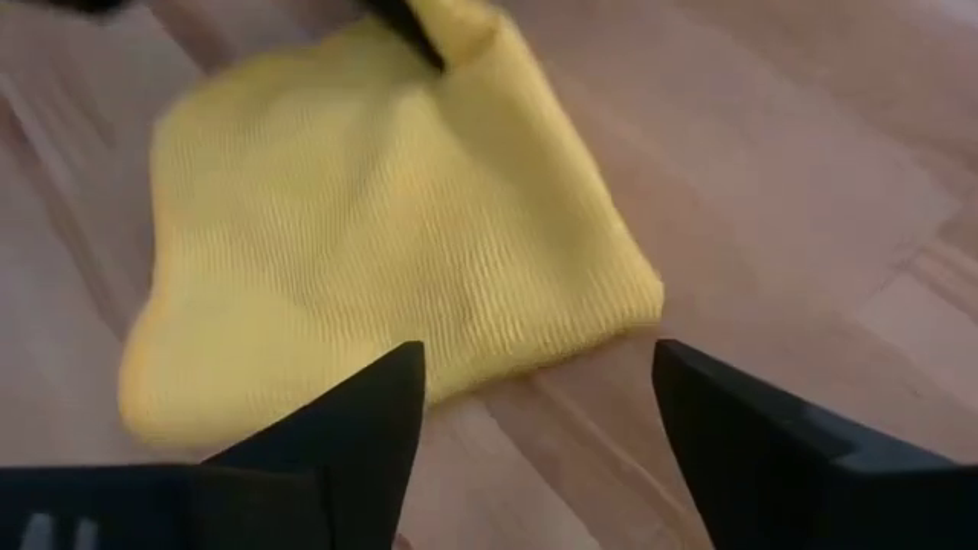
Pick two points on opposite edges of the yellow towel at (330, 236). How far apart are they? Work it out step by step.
Physical span ≈ 15.7 cm
Endpoints: (147, 304), (580, 144)
Span in pixels = √((580 − 147)² + (304 − 144)²) = 462 px
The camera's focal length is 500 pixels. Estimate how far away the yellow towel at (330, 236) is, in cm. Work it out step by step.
Distance = focal length × physical span ÷ span in pixels = 500 × 15.7 ÷ 462 = 17.0 cm
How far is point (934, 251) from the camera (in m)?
0.124
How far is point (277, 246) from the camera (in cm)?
17.2
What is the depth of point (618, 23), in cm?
16.1
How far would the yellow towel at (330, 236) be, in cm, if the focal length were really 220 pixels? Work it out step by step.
Distance = focal length × physical span ÷ span in pixels = 220 × 15.7 ÷ 462 = 7.5 cm
